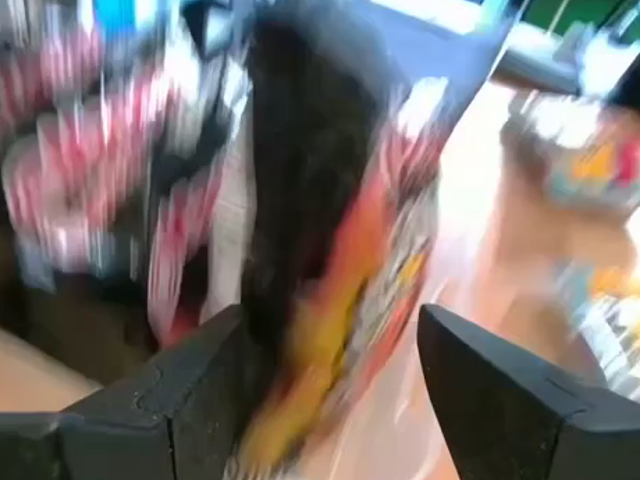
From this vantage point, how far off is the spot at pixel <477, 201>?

About 13.3 inches from the camera.

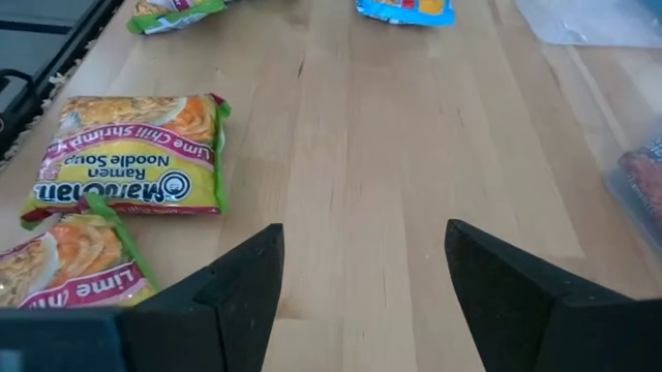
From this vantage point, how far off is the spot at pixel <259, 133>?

About 12.0 inches from the camera.

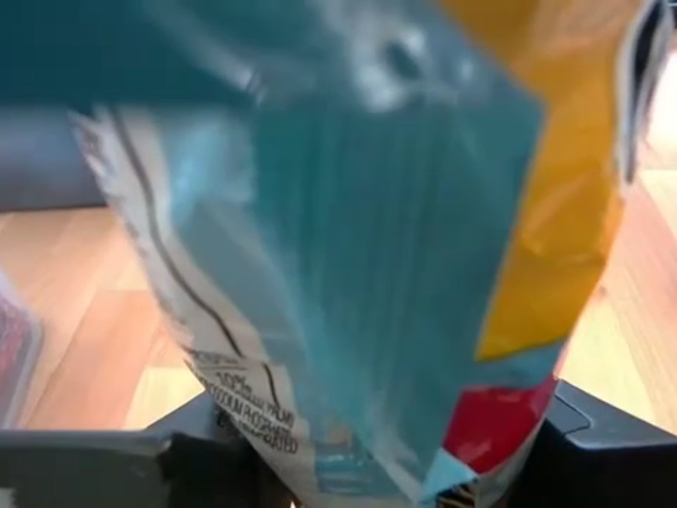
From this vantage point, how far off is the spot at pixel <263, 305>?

About 2.1 inches from the camera.

